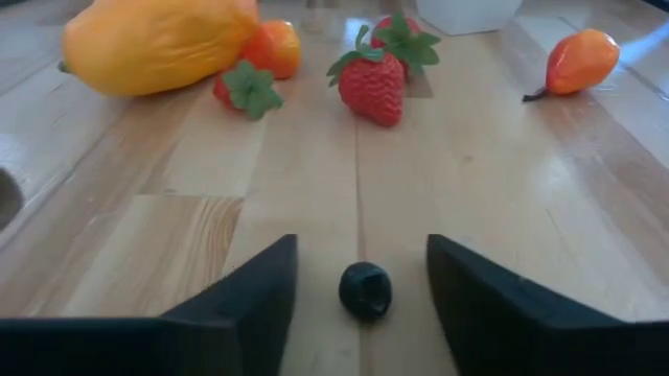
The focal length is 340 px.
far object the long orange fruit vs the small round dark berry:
The long orange fruit.
